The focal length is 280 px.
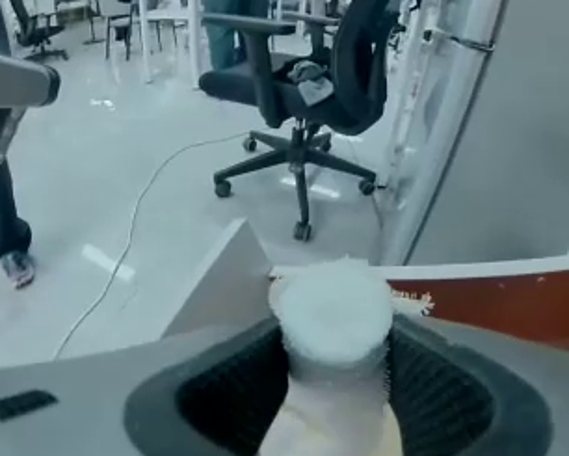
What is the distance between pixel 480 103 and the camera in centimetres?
38.0

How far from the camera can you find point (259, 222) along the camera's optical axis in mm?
1001

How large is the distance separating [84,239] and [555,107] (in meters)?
1.350

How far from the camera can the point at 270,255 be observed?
0.895 m

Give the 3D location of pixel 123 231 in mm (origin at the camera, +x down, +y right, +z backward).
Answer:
(25, -565, -956)

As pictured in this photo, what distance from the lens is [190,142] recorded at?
4.564 feet

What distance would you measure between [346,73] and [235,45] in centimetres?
145.1

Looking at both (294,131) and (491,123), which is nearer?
(491,123)

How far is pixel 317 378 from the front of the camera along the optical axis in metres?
0.106

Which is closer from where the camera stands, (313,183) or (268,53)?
(268,53)

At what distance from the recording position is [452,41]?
1.240 ft

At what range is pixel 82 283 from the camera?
800 millimetres

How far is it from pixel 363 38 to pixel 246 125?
1040mm

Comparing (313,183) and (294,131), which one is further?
(313,183)

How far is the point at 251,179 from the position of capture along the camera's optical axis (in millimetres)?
1176

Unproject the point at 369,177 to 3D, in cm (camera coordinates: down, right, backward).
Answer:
(-20.0, 34.1, -108.3)

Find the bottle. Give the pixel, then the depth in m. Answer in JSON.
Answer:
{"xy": [330, 402], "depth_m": 0.113}

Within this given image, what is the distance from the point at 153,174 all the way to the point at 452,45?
120.7cm
